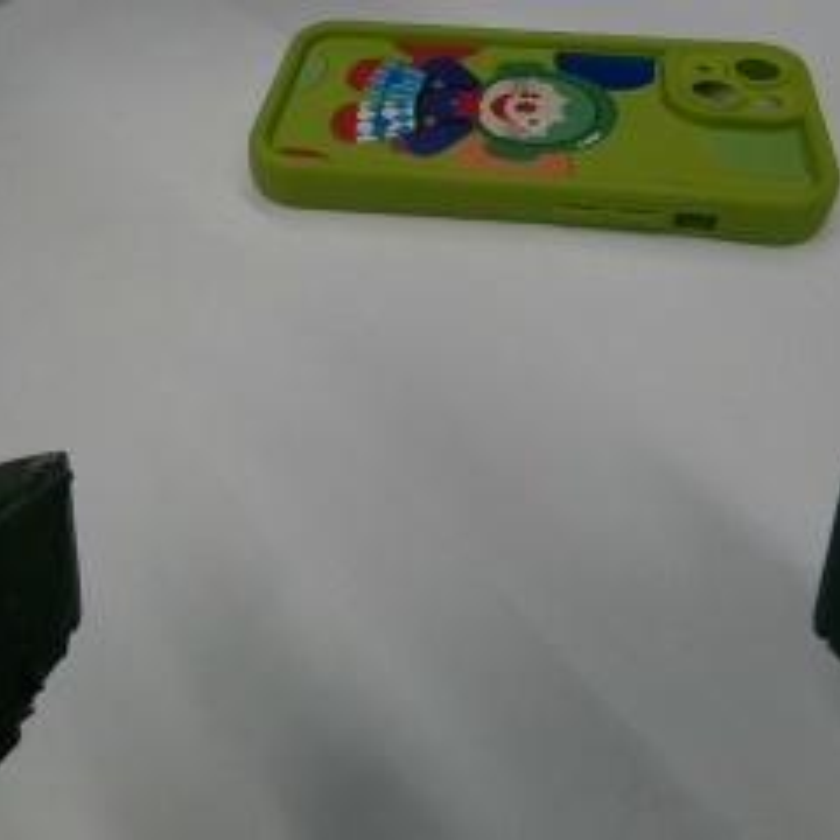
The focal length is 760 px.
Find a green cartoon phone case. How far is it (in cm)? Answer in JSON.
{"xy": [439, 120], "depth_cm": 20.8}
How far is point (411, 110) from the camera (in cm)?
21.1
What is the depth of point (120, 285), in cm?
19.4
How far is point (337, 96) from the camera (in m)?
0.217
